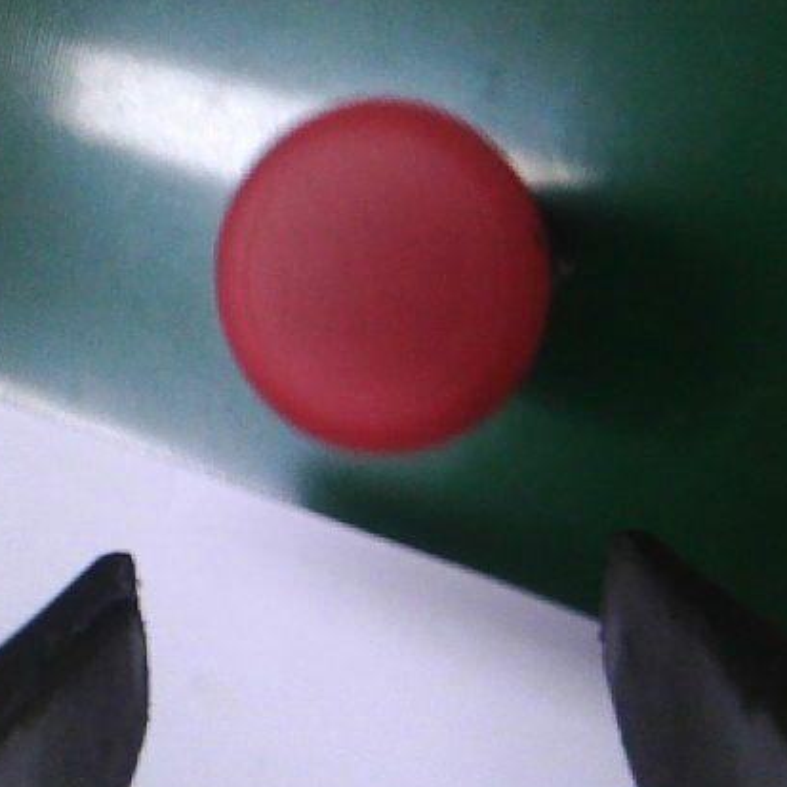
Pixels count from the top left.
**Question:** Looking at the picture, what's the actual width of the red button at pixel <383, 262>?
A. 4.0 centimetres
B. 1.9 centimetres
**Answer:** A. 4.0 centimetres

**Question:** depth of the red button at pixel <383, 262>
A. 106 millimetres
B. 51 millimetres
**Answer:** A. 106 millimetres

